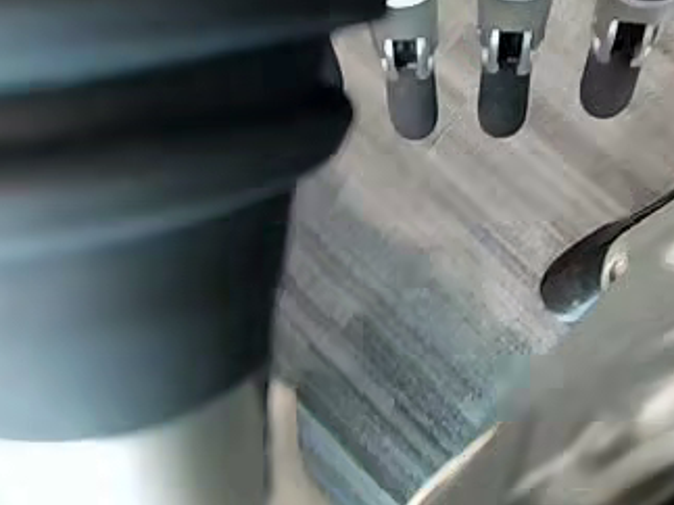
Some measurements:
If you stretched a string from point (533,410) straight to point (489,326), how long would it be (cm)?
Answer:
43.7 centimetres.
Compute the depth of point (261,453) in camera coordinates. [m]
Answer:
0.085 metres.
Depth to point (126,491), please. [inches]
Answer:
2.9 inches.
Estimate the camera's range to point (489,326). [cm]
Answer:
58.3 centimetres.
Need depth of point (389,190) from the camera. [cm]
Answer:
61.4 centimetres.
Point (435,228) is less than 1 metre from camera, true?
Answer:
Yes.
